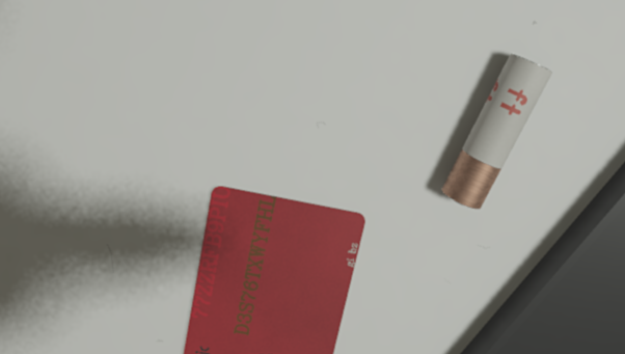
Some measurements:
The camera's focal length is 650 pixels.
the surface at (47, 69) distance to camera ... 212 millimeters
distance camera to the battery at (495, 131) ... 203 millimeters
the surface at (47, 69) distance from the battery at (495, 131) ... 145 millimeters
